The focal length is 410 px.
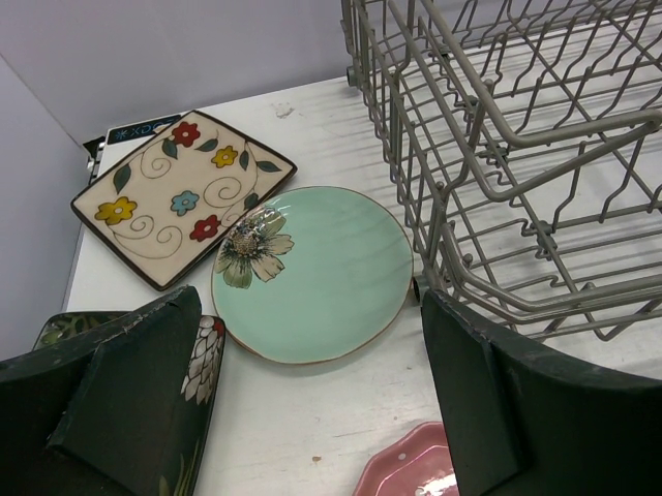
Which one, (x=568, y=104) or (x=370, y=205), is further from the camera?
(x=568, y=104)

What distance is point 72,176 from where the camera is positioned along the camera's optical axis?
1.911 ft

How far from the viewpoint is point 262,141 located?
53.4 cm

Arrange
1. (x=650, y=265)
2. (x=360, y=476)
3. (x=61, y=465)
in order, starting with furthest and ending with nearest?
(x=650, y=265) → (x=360, y=476) → (x=61, y=465)

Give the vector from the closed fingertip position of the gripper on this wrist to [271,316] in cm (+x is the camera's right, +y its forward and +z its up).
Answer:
(-4.4, 24.1, -4.5)

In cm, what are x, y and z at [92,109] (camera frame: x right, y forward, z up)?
(-33.1, 57.6, 20.5)

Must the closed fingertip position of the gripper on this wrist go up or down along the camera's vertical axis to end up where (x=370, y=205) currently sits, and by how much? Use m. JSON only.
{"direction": "up", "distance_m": 0.067}

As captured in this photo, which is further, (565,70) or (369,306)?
(565,70)

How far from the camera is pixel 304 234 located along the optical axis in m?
0.44

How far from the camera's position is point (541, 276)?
371 millimetres

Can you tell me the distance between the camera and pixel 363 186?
466 mm

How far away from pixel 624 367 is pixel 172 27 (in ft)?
1.97

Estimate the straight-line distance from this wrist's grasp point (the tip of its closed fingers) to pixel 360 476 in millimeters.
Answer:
226

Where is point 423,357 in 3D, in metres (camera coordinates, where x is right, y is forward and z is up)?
(0.087, 0.351, -0.091)

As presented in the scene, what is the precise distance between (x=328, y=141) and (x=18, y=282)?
387 millimetres

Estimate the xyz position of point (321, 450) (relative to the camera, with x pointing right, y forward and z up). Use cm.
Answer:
(-0.2, 32.4, -15.9)

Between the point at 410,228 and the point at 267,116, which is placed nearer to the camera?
the point at 410,228

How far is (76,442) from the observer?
3.08 inches

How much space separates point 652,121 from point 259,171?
0.40 metres

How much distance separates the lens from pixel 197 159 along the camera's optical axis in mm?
526

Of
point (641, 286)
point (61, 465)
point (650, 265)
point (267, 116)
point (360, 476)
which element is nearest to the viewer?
point (61, 465)

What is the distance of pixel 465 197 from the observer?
431mm

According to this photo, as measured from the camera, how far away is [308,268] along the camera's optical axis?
414 mm

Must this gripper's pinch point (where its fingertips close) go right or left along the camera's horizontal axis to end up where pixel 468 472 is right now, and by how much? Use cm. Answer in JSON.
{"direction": "right", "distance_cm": 4.2}

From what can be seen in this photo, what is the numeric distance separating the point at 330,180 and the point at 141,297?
247mm

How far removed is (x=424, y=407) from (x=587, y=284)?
7.20 inches

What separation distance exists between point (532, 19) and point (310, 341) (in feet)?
1.76
